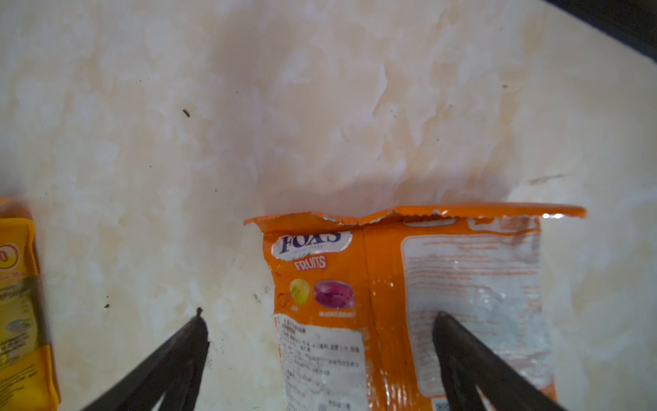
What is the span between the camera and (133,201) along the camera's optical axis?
15.8 cm

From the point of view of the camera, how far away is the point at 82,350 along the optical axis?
169 mm

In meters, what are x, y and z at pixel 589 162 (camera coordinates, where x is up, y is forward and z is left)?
(0.014, 0.104, -0.123)

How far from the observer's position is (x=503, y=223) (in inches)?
3.64

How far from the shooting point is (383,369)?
93 mm

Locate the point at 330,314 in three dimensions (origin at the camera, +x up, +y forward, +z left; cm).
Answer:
(-4.9, 10.1, -0.5)

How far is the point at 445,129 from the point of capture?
117 millimetres

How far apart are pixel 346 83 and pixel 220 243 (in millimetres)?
117

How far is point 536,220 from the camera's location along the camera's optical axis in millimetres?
91

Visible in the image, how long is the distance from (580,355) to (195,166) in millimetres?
219

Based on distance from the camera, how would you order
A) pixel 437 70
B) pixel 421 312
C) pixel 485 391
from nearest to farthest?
pixel 485 391 → pixel 421 312 → pixel 437 70

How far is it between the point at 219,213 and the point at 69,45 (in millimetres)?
166

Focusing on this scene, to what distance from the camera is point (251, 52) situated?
0.453 feet

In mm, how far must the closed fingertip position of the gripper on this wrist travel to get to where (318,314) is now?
9

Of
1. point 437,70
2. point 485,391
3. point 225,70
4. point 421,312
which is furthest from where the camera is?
point 225,70

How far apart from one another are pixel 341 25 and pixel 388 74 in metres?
0.037

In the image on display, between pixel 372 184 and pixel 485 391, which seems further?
pixel 372 184

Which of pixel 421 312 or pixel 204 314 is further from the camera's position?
pixel 204 314

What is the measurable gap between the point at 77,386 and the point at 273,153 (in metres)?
0.221

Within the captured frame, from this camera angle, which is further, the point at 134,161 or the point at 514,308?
the point at 134,161

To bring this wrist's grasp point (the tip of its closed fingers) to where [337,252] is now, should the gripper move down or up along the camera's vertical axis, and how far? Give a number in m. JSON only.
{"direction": "up", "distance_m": 0.026}

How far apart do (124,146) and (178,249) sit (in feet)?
0.255

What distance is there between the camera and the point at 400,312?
0.301 ft

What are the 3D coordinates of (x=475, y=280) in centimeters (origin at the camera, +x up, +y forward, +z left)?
(-3.1, 8.8, -6.0)

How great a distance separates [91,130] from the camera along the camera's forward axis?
0.540ft

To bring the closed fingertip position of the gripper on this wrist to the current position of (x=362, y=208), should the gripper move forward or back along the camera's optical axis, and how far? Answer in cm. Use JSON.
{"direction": "forward", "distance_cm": 3.2}

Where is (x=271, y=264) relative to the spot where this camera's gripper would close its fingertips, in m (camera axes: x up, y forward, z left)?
(0.016, 0.028, 0.024)
